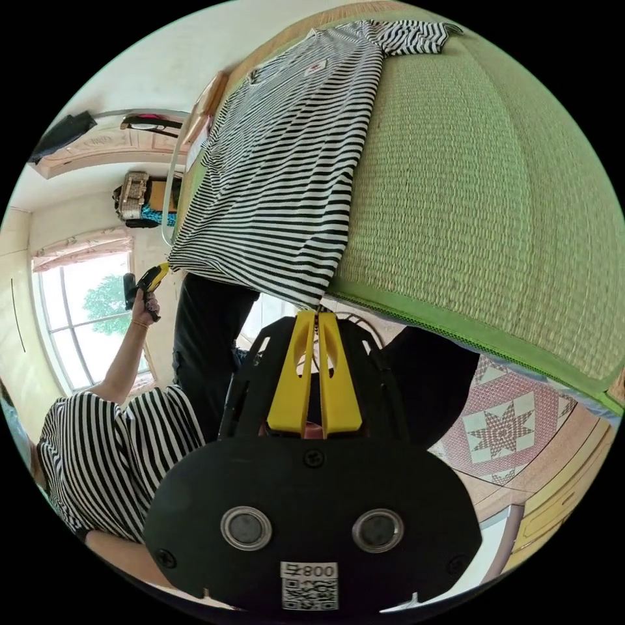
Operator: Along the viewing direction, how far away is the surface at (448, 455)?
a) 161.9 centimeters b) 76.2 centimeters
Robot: b) 76.2 centimeters
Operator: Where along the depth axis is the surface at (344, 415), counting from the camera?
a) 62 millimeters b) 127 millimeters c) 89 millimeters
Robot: a) 62 millimeters
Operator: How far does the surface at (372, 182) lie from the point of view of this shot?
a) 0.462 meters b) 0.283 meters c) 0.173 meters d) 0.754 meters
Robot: c) 0.173 meters
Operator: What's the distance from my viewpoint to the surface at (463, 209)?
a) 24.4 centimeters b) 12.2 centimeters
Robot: b) 12.2 centimeters
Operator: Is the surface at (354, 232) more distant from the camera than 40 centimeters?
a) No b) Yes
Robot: a) No
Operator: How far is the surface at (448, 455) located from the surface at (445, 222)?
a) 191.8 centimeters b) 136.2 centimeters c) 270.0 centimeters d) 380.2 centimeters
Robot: b) 136.2 centimeters
